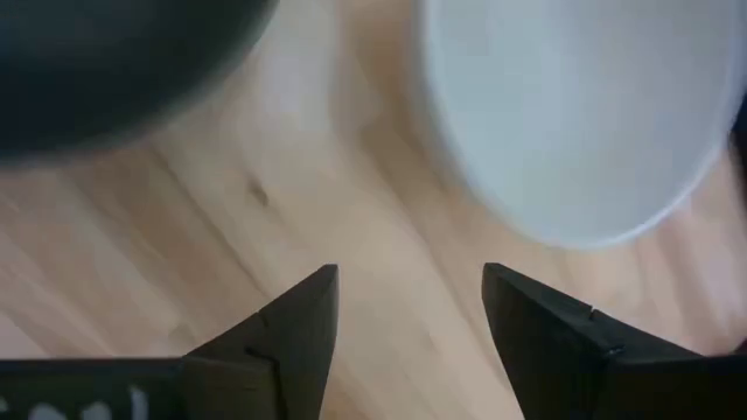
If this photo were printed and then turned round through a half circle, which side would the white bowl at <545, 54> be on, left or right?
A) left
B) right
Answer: A)
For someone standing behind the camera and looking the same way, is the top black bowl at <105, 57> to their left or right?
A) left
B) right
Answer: A)
